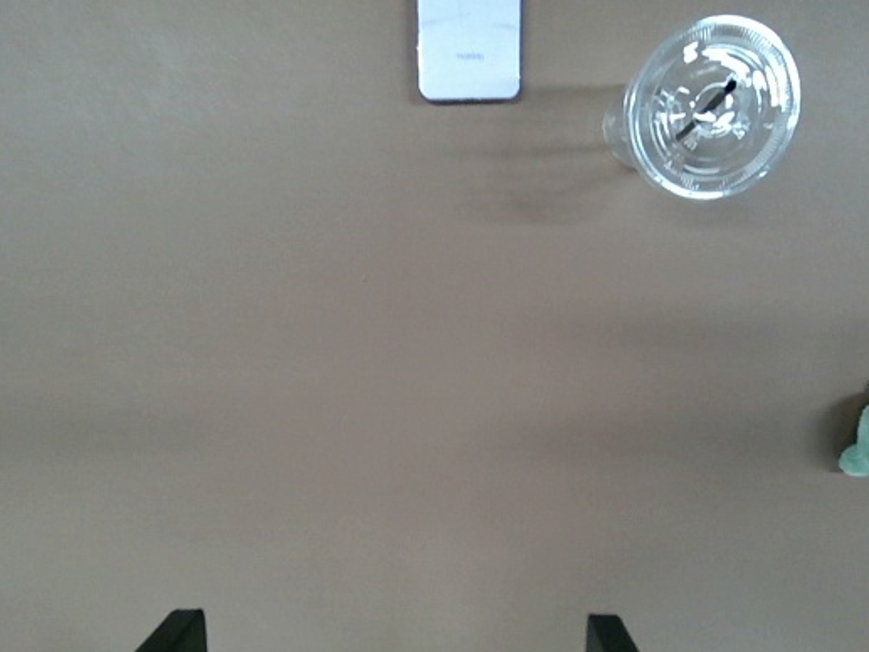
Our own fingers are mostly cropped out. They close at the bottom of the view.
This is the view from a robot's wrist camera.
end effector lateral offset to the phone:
3.1 centimetres to the right.
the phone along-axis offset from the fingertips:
33.9 centimetres.
